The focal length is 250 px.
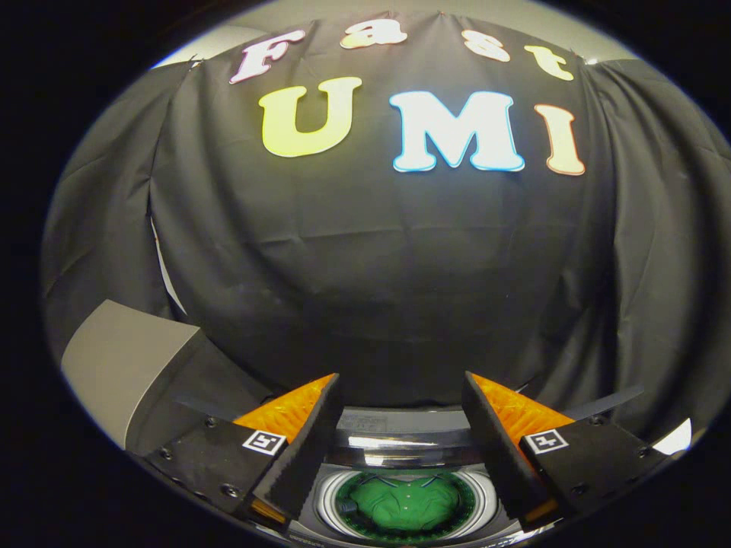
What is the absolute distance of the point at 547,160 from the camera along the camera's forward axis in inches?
21.13

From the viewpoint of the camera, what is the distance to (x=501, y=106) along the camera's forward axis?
48.9cm

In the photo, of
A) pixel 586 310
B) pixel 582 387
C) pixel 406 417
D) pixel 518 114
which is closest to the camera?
pixel 406 417

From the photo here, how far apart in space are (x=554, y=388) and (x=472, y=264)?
0.743 meters

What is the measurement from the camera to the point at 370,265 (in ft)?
2.423

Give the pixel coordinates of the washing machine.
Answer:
[401, 441]

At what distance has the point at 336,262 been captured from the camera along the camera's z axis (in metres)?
0.751

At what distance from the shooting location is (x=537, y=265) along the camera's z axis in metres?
0.680

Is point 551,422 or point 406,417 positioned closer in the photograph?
point 551,422

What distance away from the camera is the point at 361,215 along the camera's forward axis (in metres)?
0.696

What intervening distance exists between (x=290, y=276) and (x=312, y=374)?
0.483 metres

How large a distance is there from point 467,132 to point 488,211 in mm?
278

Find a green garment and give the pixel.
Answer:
[404,501]

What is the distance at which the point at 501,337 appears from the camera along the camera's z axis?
79.3cm

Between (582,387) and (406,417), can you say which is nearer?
(406,417)

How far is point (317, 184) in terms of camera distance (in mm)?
682

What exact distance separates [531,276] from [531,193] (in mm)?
318

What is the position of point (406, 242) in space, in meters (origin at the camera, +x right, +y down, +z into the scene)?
(0.114, -0.104, 0.701)

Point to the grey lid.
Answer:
[122, 364]

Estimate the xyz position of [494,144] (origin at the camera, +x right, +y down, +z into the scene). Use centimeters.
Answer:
(34.4, -43.2, 54.9)
